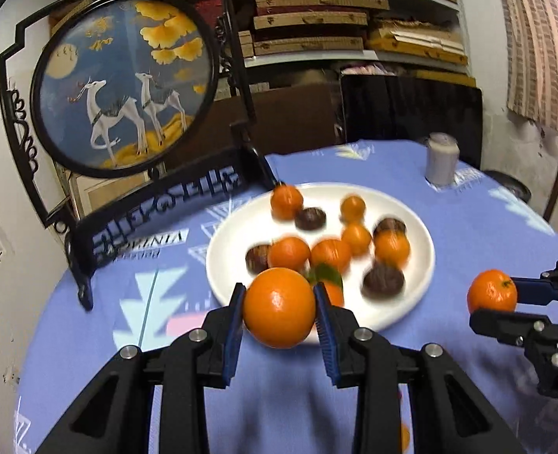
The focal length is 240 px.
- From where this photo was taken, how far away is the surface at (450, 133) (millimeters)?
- 996 mm.
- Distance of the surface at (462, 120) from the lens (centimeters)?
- 96.2 cm.
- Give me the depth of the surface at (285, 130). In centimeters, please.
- 104.9 cm.
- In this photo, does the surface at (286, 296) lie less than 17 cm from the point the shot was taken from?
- Yes.
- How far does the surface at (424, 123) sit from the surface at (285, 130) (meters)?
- 0.709 m.
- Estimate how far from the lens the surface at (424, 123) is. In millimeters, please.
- 964 mm.
